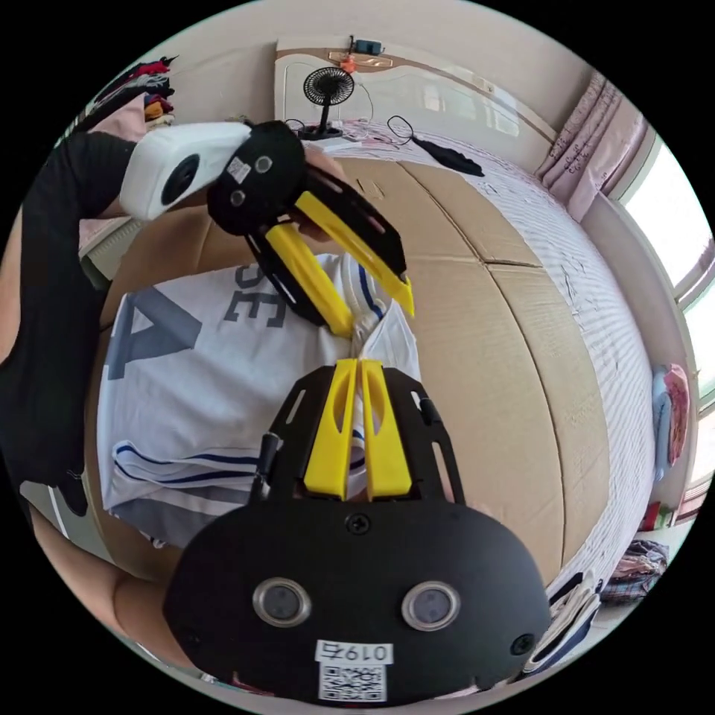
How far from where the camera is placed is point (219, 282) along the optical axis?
0.29 m

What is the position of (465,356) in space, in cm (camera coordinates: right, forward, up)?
(17.7, 32.6, 1.2)

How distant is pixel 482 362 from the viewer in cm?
32.8

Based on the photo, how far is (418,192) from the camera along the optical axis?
515mm

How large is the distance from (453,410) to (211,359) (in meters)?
0.36

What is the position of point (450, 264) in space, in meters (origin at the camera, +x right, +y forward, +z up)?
(0.198, 0.402, 0.217)

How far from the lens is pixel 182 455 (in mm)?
199

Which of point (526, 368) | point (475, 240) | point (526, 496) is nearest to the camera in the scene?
point (526, 496)

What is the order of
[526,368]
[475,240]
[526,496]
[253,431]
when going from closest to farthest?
[253,431] < [526,496] < [526,368] < [475,240]

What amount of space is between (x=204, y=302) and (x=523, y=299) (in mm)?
677

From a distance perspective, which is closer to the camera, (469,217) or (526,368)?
(526,368)

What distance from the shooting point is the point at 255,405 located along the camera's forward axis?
0.24 metres

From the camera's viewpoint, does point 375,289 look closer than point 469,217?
Yes

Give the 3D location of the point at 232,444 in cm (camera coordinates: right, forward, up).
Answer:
(-15.1, 21.0, -9.5)

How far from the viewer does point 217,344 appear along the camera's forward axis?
0.858ft

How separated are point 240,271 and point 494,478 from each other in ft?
1.76

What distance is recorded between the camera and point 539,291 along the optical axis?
1.436ft

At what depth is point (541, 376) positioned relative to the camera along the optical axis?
1.120ft

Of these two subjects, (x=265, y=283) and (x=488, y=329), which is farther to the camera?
(x=488, y=329)

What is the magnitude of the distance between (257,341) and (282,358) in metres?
0.05

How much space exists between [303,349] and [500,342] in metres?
0.35

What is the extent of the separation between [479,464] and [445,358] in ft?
0.58

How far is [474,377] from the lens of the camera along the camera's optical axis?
316mm
